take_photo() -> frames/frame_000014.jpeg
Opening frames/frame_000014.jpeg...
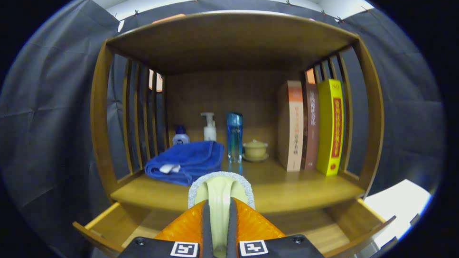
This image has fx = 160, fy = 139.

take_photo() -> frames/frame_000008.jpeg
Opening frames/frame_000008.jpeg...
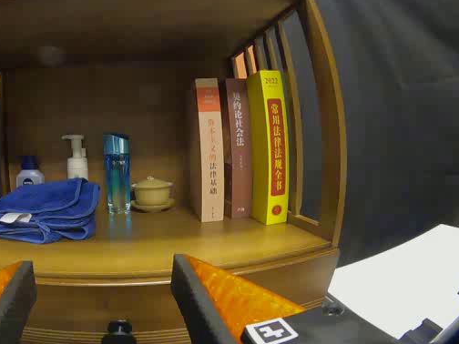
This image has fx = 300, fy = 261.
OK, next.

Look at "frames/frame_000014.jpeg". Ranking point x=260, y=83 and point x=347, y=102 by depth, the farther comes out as point x=260, y=83.
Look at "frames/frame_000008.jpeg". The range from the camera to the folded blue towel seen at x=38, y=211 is 37.4cm.
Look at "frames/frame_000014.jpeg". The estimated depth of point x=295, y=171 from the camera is 39.4cm.
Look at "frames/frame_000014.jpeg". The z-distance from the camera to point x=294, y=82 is 38.9cm.
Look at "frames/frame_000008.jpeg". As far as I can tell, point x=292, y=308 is 10.4cm from the camera.
